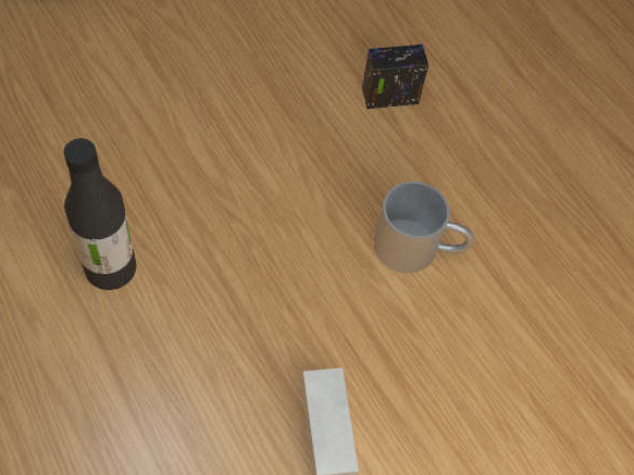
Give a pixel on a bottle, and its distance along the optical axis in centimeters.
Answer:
(97, 220), 91.8 centimeters

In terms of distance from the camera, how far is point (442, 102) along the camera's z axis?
47.83 inches

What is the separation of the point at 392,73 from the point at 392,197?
0.602 ft

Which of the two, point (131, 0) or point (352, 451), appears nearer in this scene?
point (352, 451)

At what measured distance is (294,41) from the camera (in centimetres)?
125.1

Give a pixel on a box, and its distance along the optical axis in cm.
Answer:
(394, 76), 115.1 cm

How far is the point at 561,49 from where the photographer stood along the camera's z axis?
50.27 inches

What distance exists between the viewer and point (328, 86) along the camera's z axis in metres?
1.216

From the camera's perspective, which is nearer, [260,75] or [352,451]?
[352,451]

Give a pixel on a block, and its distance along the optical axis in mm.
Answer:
[328, 426], 944 mm

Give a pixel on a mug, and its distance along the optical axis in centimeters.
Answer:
[415,219], 110.8 centimeters

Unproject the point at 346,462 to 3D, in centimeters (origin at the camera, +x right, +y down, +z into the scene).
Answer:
(3.0, 22.9, 92.6)

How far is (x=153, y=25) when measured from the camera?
4.097 feet

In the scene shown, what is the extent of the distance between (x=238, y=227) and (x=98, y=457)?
0.315 meters

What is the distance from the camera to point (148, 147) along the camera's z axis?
1146mm

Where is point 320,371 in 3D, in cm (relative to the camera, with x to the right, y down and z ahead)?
(0.3, 14.3, 97.4)

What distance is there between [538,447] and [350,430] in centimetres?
20.9

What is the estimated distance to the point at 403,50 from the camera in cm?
115.2

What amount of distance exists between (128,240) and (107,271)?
0.044m

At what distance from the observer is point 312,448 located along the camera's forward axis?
0.939 meters
